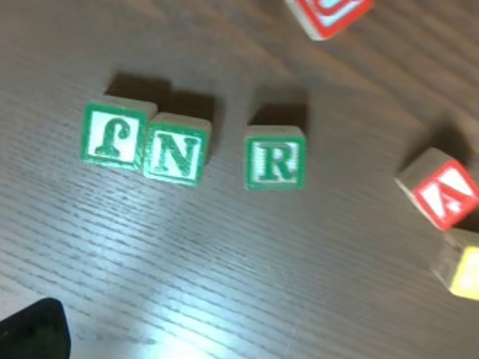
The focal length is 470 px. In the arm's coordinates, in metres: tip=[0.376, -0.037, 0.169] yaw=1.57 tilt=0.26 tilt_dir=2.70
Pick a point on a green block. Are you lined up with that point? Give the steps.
Green block: pixel (276, 143)
Spot straight below the gripper: (250, 163)
Gap right in the image ≈ 0.013 m
Gap up in the image ≈ 0.010 m
Image right, in the arm's axes = (cos(yaw), sin(yaw)) = (cos(1.57), sin(1.57)) = (0.001, 1.000)
Image up, in the arm's axes = (-sin(yaw), cos(yaw)) = (-1.000, 0.001)
Move = gap right · image right + gap up · image up = 0.013 · (0.001, 1.000) + 0.010 · (-1.000, 0.001) = (-0.010, 0.013) m
Target = tip + move = (0.376, -0.037) + (-0.010, 0.013) = (0.366, -0.024) m
Distance to move = √((-0.010)² + 0.013²) = 0.016 m
Lined up (within 0.02 m)? 0.016 < 0.02, so yes
